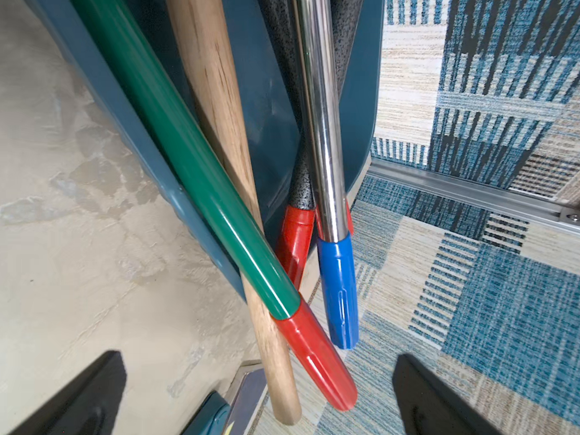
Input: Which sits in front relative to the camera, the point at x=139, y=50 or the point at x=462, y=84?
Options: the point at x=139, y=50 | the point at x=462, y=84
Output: the point at x=139, y=50
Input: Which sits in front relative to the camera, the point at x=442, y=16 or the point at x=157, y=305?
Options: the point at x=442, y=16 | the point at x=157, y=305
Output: the point at x=157, y=305
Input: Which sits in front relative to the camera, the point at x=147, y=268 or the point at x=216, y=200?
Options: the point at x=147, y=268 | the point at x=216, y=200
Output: the point at x=216, y=200
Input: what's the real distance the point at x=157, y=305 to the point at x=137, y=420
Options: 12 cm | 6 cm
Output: 12 cm
